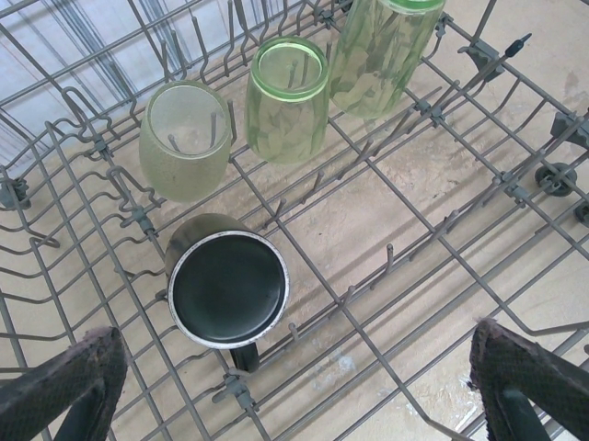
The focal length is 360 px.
[request] Is point 433,301 out past 20 inches from the camera?
[reply] No.
[request] The frosted pale cup at 184,140 vs point 125,195, which is nearer the lens?
[reply] frosted pale cup at 184,140
[request] Give the depth of the glossy black cup at 227,287 relative to the camera. Answer in inches. No need to be exact. Leave out the unit.
[reply] 9
[request] Compute the depth of point 451,194 in camera coordinates. Answer in inches. No need to be exact. Leave out the unit.
[reply] 15
